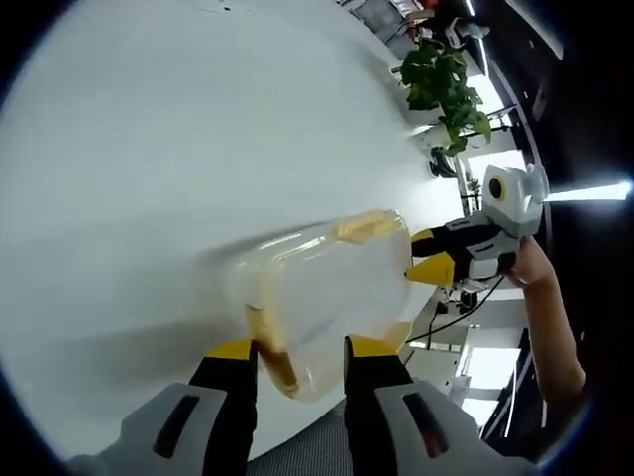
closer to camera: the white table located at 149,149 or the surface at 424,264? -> white table located at 149,149
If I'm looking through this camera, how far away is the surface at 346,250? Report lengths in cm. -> 20.0
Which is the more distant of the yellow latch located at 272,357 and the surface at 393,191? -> surface at 393,191
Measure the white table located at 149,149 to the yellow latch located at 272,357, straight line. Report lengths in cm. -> 16.7
